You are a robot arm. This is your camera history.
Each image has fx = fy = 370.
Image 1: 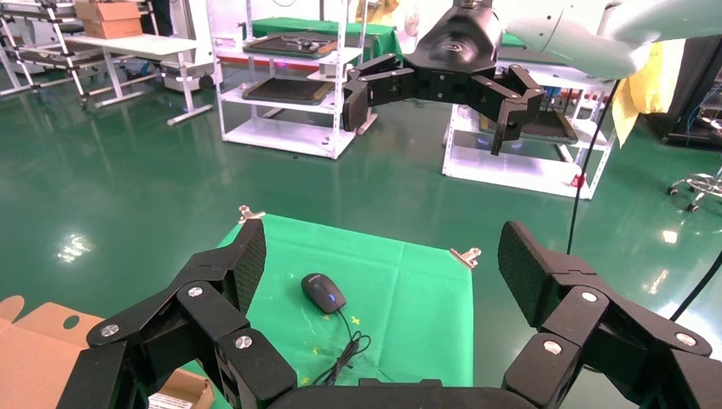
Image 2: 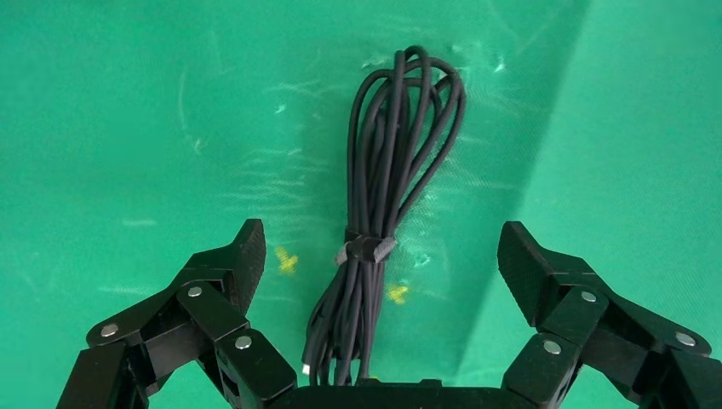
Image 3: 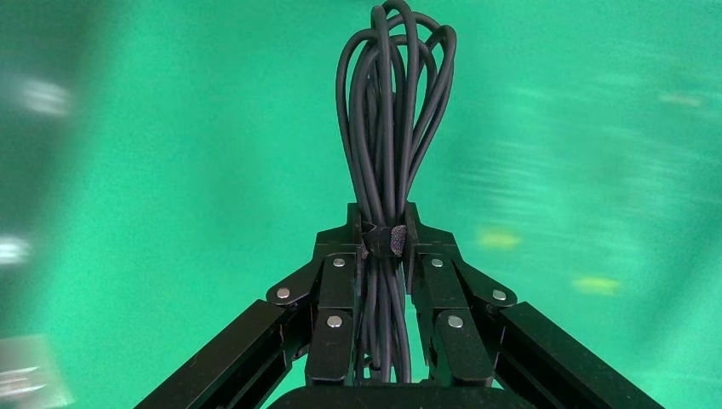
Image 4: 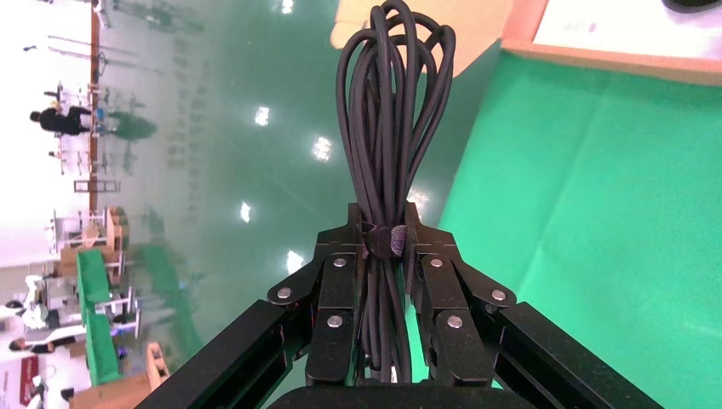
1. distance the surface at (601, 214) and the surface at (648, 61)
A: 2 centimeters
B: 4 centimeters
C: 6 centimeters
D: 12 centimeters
D
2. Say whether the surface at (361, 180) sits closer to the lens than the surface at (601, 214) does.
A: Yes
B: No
A
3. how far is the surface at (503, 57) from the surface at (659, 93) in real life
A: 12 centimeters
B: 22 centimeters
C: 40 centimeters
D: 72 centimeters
A
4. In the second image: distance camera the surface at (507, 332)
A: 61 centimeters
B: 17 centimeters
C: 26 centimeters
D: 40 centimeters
C
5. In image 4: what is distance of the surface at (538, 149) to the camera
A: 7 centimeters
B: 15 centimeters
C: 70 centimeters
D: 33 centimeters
D
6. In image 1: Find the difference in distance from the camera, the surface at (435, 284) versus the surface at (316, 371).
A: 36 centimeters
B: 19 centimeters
B
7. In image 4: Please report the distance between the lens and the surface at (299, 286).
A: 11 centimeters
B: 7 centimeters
A
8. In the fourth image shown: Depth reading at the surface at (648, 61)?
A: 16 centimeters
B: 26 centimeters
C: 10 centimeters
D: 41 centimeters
B
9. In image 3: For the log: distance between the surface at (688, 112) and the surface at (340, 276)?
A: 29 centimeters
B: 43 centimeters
A
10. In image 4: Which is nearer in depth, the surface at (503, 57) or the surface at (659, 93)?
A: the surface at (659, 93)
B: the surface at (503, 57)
A
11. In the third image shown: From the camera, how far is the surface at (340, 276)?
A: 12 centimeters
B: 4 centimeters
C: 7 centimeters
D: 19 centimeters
A
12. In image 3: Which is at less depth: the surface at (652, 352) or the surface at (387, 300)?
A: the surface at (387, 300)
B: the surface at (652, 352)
A
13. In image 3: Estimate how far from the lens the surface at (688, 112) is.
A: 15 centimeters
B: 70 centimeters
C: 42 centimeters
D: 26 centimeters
D
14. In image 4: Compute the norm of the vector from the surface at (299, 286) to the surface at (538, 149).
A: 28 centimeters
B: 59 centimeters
A
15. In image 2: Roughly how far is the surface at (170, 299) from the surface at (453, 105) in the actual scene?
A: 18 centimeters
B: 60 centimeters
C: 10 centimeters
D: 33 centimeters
A
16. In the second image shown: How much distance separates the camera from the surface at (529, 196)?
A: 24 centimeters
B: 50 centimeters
A
